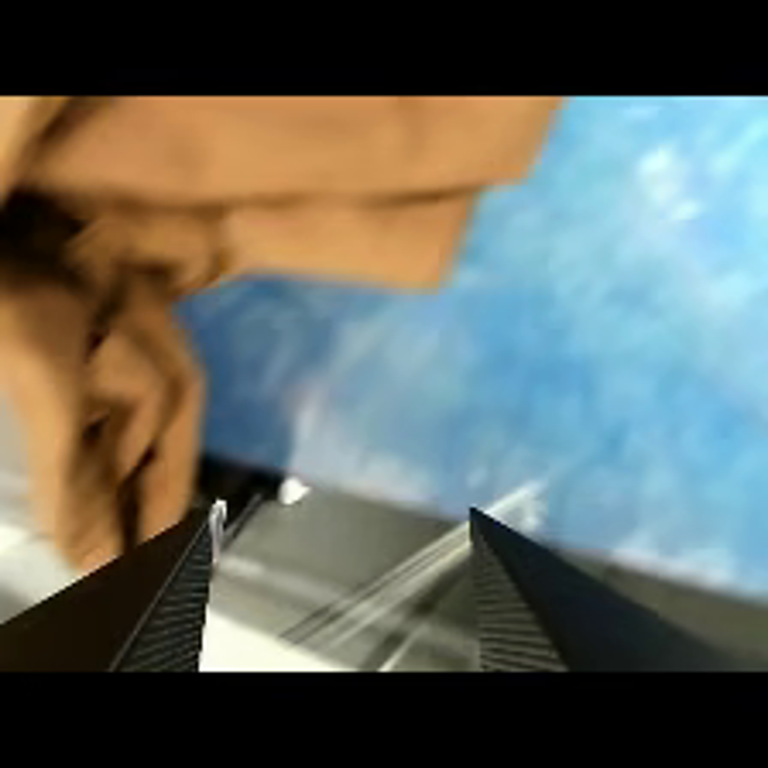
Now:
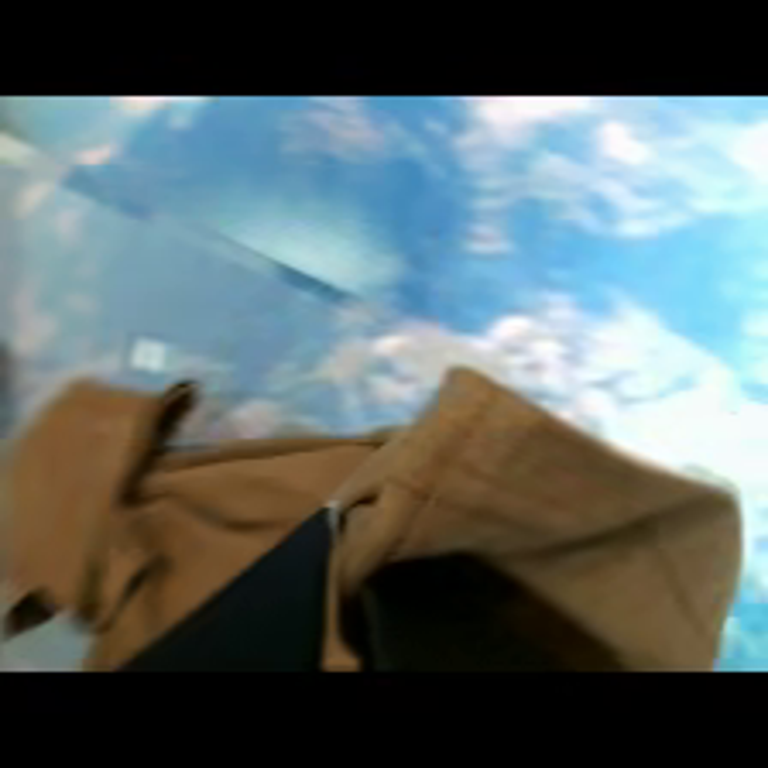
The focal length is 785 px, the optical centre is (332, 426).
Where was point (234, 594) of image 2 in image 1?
on the gripper
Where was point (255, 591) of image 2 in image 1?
on the gripper
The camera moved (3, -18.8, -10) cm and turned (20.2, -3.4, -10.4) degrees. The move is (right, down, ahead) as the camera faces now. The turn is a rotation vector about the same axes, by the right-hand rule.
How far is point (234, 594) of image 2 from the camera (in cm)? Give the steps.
In image 1: it moves with the camera, so can't triangulate
Depth ≈ 14.5 cm
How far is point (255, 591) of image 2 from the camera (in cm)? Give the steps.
In image 1: it moves with the camera, so can't triangulate
Depth ≈ 14.6 cm
